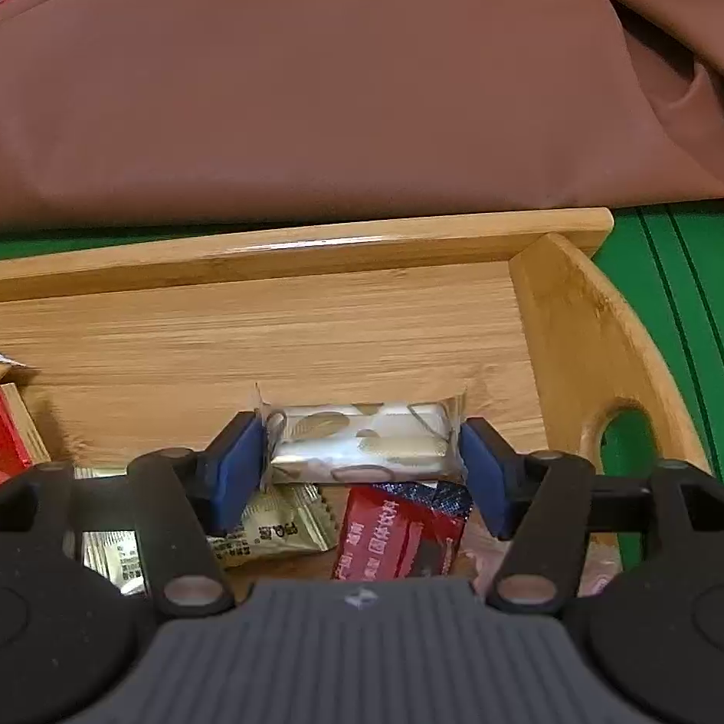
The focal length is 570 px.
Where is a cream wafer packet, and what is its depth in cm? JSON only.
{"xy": [366, 441], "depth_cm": 14.3}
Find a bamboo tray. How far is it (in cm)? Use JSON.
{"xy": [293, 322], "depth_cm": 20.9}
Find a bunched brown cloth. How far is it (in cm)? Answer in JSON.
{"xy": [255, 85], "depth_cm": 24.6}
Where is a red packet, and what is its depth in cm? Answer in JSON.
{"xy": [404, 537], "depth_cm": 14.4}
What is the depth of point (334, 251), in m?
0.21
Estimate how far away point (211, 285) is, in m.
0.22
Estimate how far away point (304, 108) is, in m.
0.24
